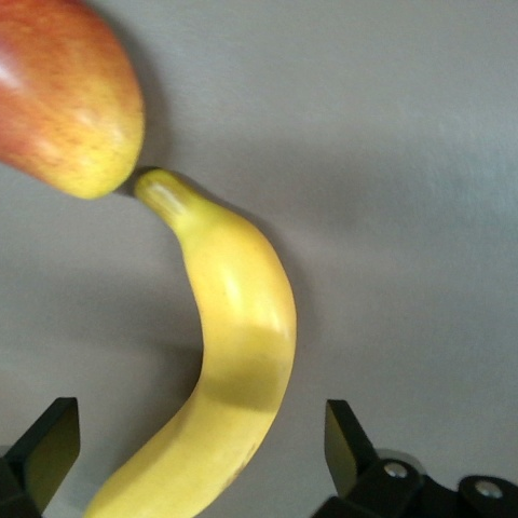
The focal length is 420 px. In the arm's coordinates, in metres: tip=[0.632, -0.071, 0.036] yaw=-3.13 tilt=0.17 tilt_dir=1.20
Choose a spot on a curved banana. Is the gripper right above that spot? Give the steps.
Curved banana: at (231, 366)
Where the gripper would land: (202, 416)
Error right in the picture ≈ 0.011 m
Error up in the picture ≈ 0.023 m
Picture right, in the arm's axes = (cos(yaw), sin(yaw)) = (cos(-3.13), sin(-3.13)) = (-1.000, -0.012)
Picture up, in the arm's axes = (-sin(yaw), cos(yaw)) = (0.012, -1.000)
Move = error right × picture right + error up × picture up = 0.011 × (-1.000, -0.012) + 0.023 × (0.012, -1.000) = (-0.011, -0.023) m
New position = tip + move = (0.632, -0.071) + (-0.011, -0.023) = (0.621, -0.094) m
Distance to move = √((-0.011)² + (-0.023)²) = 0.025 m
Lined up (within 0.02 m)? 0.025 ≥ 0.02, so no
